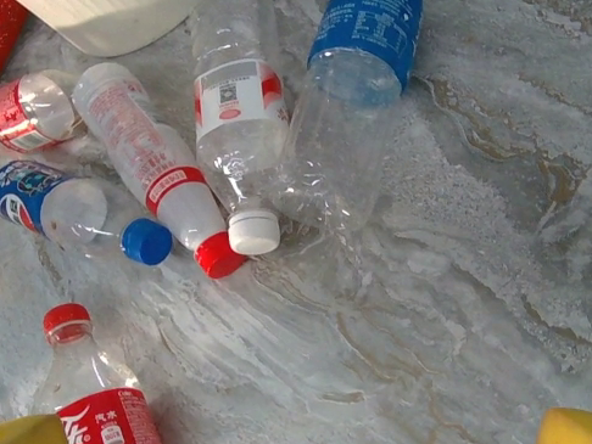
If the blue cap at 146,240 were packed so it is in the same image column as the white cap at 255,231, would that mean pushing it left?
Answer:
No
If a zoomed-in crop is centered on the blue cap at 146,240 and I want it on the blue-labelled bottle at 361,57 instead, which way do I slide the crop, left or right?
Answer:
Right
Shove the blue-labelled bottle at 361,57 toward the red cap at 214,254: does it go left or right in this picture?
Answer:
Left
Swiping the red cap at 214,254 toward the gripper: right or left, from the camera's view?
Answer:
Right
